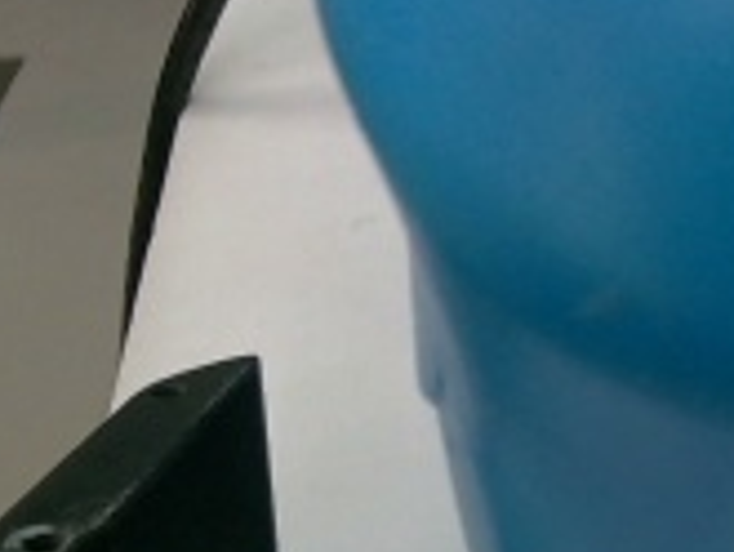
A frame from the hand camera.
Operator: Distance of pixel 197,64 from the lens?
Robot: 13.5 inches.
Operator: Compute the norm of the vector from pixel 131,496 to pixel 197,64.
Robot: 11.2 inches.
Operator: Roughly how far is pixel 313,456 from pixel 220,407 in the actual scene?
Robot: 5.5 inches.
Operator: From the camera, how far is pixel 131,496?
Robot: 3.0 inches.
